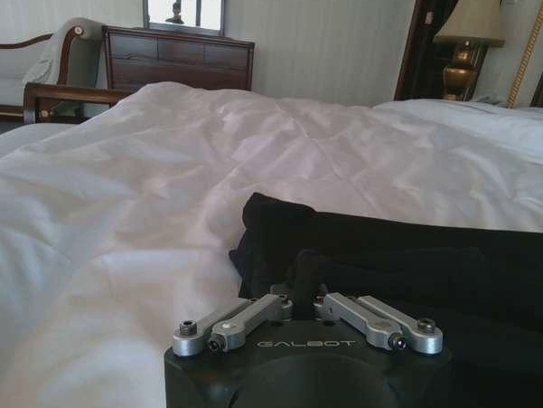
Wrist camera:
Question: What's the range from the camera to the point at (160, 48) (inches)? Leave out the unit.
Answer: 111.3

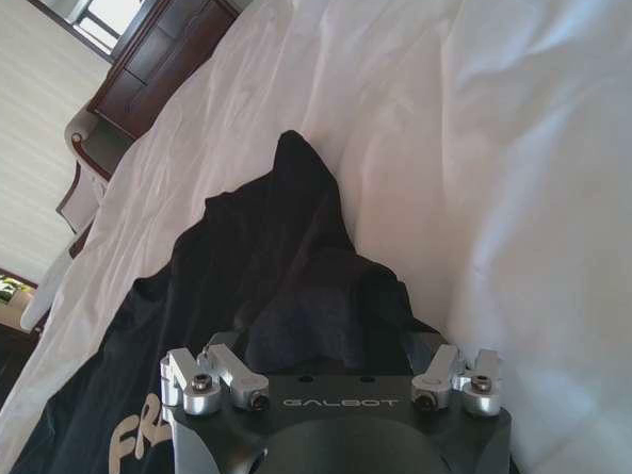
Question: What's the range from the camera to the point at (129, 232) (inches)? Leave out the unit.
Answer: 31.5

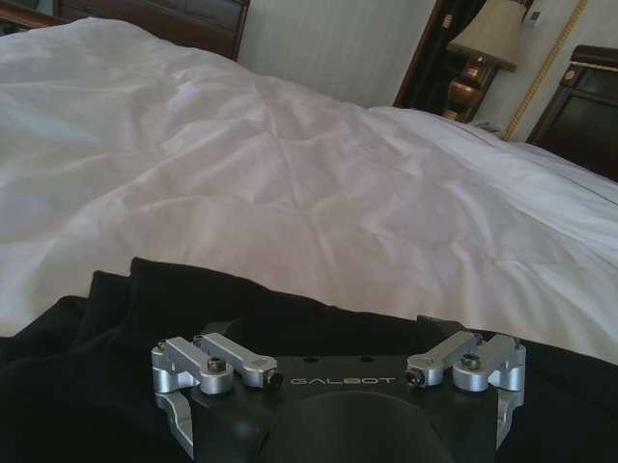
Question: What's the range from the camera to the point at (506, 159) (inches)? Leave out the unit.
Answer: 41.5

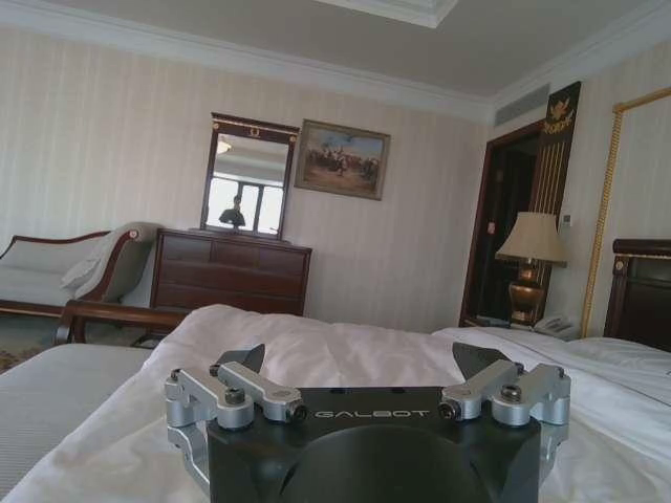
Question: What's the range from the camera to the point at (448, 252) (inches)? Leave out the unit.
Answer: 157.0

